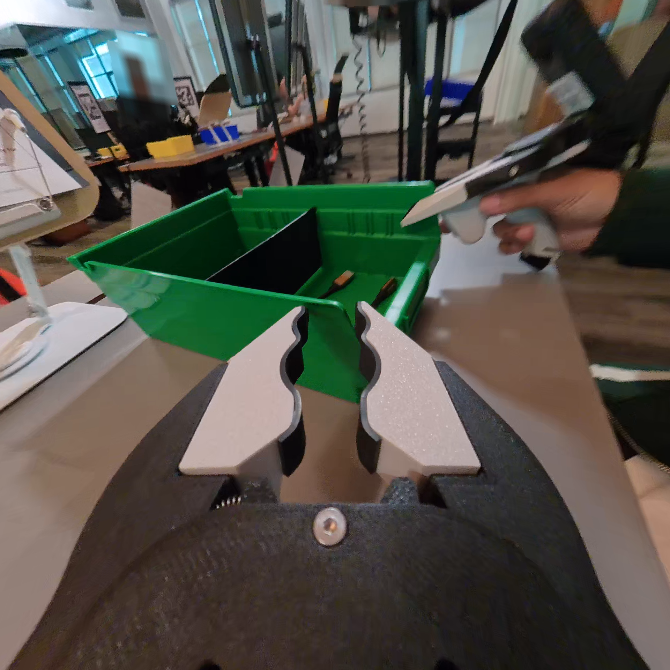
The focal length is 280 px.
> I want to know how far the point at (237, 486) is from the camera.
63 mm
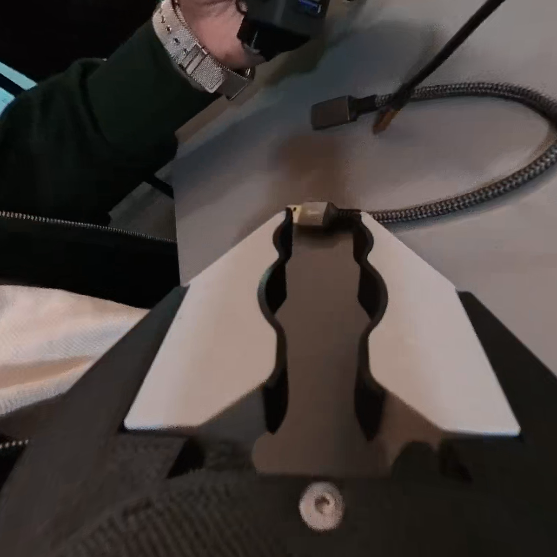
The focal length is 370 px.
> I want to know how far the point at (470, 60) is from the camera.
188 mm
